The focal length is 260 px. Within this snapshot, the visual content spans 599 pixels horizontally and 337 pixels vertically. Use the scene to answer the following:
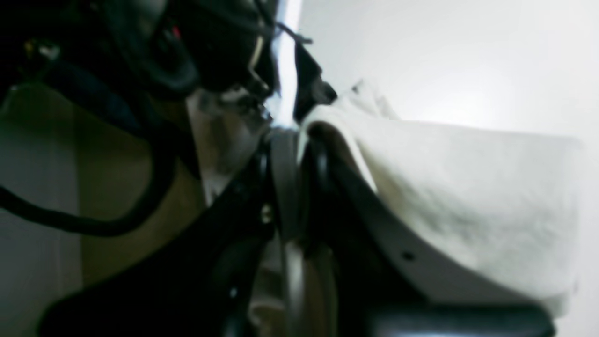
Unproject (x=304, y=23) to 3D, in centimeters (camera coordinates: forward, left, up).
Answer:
(25.0, -0.5, 14.2)

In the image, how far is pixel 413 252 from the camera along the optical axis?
0.188 feet

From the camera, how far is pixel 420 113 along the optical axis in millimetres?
221

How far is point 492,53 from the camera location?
0.710ft

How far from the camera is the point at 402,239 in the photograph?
61mm

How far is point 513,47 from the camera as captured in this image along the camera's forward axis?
214 mm

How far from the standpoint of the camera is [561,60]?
0.204m

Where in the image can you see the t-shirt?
(468,187)

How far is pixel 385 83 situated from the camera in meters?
0.230

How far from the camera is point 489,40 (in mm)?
218

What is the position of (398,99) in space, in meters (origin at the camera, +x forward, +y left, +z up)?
(0.226, -0.087, 0.061)
